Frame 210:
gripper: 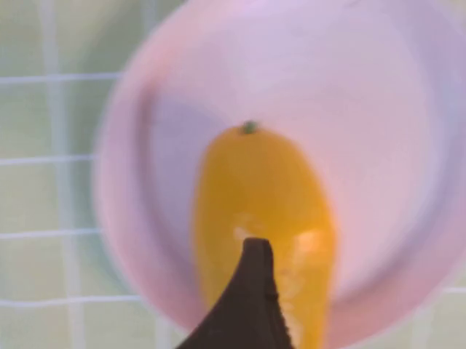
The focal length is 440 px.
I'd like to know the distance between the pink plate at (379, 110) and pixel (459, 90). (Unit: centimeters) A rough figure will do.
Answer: 4
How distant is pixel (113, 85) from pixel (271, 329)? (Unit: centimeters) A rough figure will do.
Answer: 20
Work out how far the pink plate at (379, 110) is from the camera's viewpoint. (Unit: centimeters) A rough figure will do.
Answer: 23
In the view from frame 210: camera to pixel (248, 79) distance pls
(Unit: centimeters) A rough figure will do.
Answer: 23
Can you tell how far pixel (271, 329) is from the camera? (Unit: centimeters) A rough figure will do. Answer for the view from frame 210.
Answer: 7
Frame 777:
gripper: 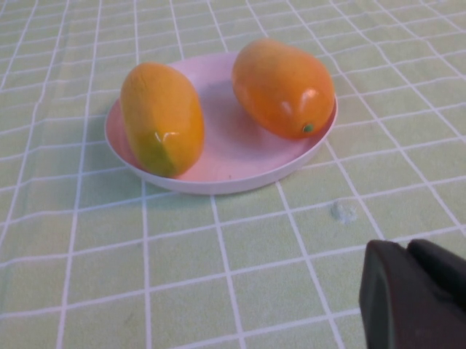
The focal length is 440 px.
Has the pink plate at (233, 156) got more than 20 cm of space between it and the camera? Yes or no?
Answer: yes
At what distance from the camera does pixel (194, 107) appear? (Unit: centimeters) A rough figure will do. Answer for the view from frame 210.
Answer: 24
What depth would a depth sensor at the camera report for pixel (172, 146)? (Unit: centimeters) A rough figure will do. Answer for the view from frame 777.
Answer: 29
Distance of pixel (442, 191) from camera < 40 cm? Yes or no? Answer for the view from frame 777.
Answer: yes
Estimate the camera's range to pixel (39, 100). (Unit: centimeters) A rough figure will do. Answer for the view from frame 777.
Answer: 46
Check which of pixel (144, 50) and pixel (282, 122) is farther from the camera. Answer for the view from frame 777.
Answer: pixel (144, 50)
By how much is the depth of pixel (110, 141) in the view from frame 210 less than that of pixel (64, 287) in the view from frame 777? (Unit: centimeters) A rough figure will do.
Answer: 5
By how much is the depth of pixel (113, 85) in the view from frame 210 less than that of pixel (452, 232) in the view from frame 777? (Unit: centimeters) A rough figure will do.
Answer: 4
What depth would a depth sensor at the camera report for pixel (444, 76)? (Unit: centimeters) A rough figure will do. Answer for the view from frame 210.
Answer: 22
